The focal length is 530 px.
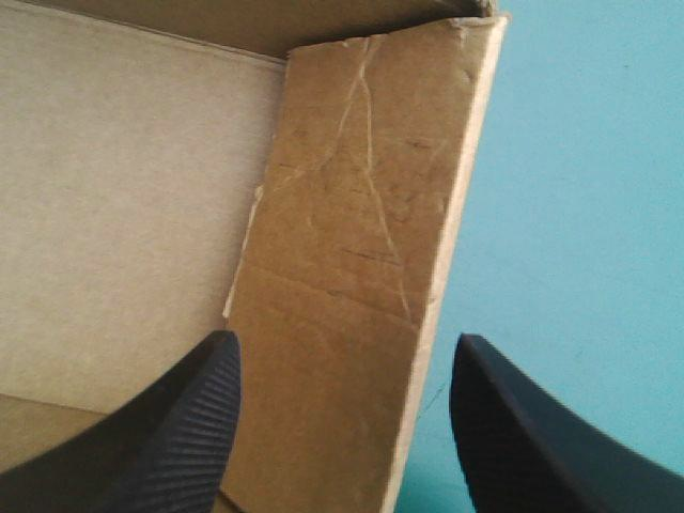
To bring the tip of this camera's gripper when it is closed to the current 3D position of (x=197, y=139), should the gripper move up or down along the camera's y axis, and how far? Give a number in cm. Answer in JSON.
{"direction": "up", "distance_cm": 7.5}

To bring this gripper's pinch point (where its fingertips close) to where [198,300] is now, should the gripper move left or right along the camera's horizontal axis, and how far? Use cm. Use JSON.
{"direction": "left", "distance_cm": 6.7}

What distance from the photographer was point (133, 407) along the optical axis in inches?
3.34

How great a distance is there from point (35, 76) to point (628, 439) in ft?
1.082

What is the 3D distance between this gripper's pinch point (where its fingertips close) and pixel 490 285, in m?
0.155

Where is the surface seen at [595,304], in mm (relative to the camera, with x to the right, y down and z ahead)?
(126, 36, 262)

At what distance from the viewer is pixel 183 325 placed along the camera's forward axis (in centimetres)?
24.1

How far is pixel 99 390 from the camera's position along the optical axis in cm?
23.8

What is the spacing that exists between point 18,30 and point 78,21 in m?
0.027

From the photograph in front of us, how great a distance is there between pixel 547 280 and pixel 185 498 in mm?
218

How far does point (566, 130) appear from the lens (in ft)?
0.876

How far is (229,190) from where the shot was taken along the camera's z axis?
0.801ft

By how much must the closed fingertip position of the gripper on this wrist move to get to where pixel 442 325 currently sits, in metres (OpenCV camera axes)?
(0.048, 0.013, 0.135)

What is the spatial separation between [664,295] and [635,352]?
32 mm

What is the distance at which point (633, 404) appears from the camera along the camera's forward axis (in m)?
0.263

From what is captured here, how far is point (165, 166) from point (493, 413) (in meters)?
0.194

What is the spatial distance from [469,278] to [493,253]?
0.67 inches

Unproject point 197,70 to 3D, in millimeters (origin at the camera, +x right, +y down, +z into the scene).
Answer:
(-66, -75, 246)

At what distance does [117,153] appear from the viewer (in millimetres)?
242

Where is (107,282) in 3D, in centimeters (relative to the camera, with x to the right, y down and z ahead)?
(-10.5, 2.3, 24.0)

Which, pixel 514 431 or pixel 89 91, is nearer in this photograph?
pixel 514 431

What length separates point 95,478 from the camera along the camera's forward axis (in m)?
0.065

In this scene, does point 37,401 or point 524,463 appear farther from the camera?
point 37,401

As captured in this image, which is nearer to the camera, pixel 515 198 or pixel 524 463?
pixel 524 463

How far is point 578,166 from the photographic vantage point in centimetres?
26.6
